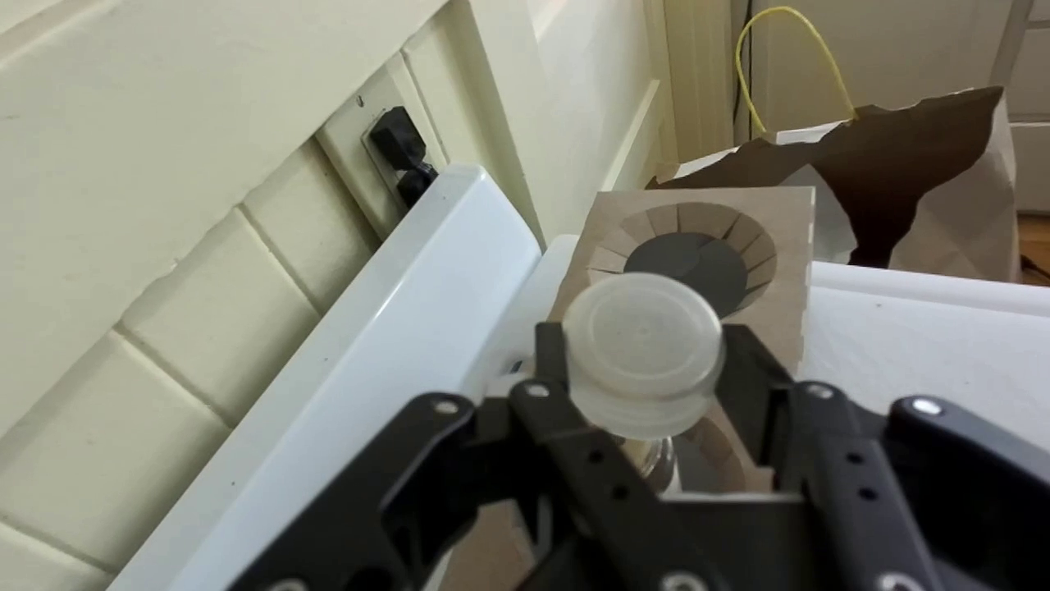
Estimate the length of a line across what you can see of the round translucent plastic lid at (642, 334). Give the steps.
Physical span ≈ 4.7 cm
Endpoints: (635, 272), (655, 440)
Apparent span = √((655 - 635)² + (440 - 272)²) = 169 px
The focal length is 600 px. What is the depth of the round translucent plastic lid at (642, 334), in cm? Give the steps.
Depth = focal length × physical span / apparent span = 600 × 4.7 / 169 = 16.7 cm
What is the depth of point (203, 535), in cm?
26.5
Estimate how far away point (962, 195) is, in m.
0.47
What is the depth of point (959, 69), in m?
1.34
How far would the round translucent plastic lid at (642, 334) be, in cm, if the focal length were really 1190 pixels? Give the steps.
Depth = focal length × physical span / apparent span = 1190 × 4.7 / 169 = 33.1 cm
